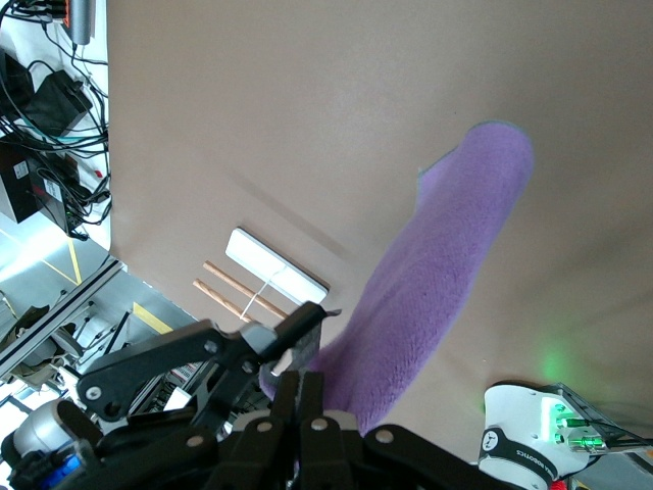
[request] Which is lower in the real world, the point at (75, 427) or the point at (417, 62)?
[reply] The point at (417, 62).
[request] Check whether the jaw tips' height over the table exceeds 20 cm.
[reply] Yes.
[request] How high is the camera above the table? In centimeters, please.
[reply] 48.1 cm.
